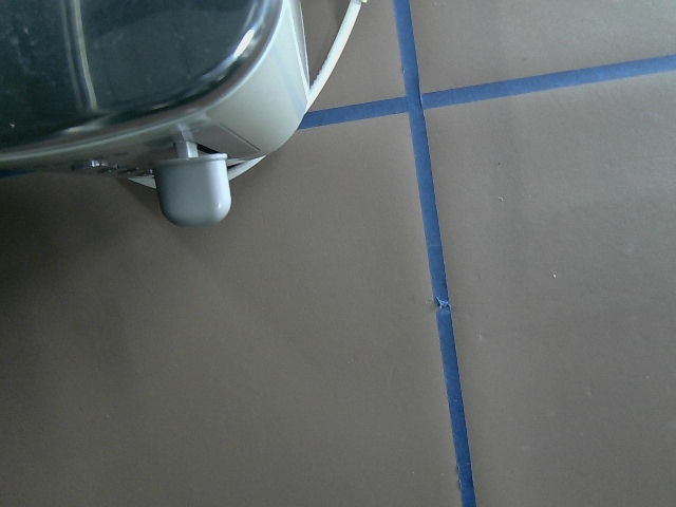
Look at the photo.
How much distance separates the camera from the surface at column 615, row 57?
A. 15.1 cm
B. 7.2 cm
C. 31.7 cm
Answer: C.
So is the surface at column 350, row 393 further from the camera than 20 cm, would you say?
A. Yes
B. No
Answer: A.
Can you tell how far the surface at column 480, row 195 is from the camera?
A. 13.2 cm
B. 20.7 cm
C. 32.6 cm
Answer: C.
